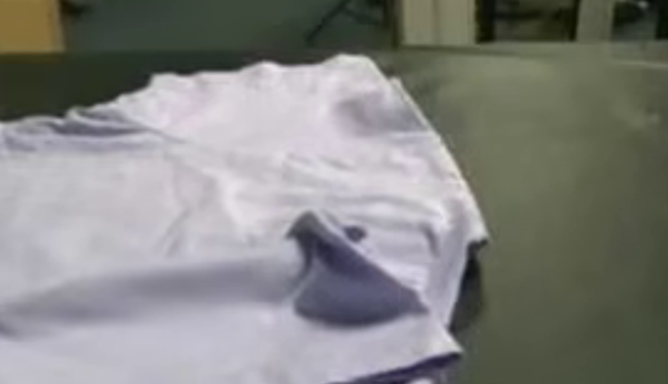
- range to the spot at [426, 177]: 40.4 centimeters.
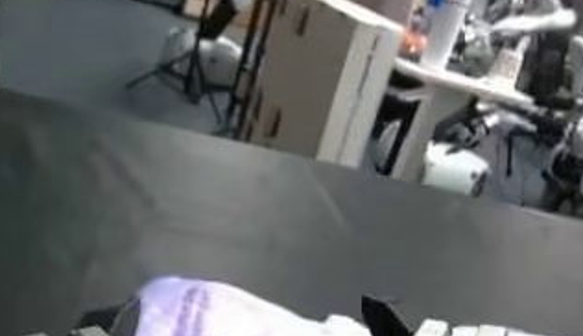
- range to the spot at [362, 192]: 60.4 centimeters.
